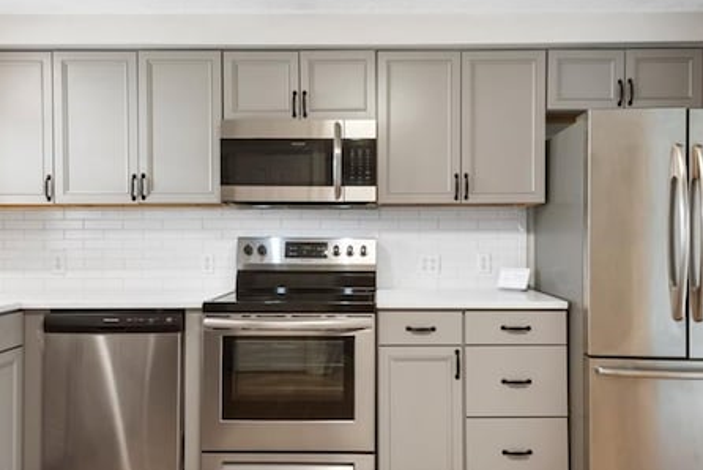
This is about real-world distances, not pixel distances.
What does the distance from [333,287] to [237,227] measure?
0.64 meters

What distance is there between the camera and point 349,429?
9.75 feet

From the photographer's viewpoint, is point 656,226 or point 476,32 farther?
point 476,32

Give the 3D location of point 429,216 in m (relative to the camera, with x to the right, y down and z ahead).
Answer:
(0.44, -0.10, 3.70)

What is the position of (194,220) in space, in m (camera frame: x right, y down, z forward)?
(-0.88, -0.08, 3.72)

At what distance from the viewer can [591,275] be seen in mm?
2726

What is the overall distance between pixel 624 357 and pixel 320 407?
1.34 metres

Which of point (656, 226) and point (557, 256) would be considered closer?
point (656, 226)

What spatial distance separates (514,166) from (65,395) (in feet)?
7.92

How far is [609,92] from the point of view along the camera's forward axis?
331 centimetres

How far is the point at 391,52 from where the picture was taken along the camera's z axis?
10.9 feet

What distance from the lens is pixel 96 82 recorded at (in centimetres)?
339

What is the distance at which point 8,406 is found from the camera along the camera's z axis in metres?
2.96

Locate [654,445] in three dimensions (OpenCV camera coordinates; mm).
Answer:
(1261, 874, 2694)

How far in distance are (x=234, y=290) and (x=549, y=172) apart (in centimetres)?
181

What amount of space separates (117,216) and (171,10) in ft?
3.92

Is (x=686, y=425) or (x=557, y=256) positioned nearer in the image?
(x=686, y=425)

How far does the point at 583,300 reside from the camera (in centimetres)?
278

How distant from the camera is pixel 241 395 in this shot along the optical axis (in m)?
2.99

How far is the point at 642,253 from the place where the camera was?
8.79 ft

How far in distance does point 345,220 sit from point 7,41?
195 centimetres
